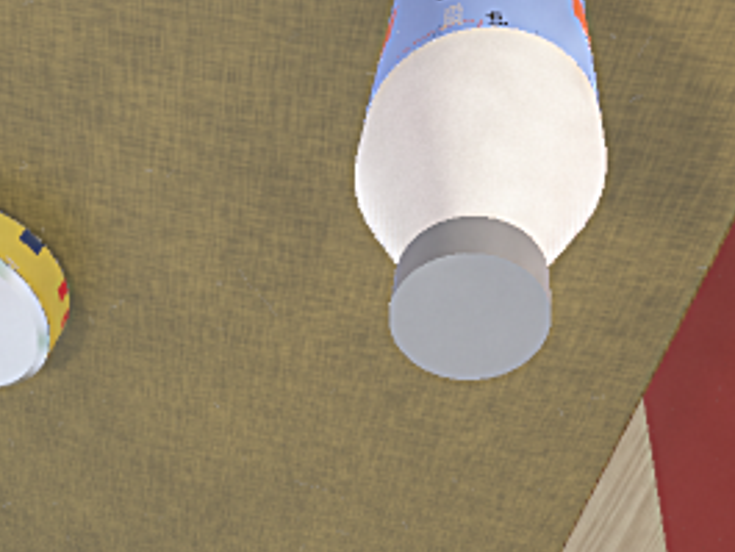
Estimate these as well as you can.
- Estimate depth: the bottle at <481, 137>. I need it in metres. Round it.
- The bottle at <481, 137> sits about 0.20 m away.
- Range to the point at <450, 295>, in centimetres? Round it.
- About 18 cm from the camera.
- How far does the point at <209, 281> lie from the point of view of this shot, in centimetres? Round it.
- 41 cm or so.
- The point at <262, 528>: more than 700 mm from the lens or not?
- No.
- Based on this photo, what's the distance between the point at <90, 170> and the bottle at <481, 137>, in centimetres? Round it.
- It's about 23 cm.
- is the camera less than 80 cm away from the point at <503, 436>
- Yes.
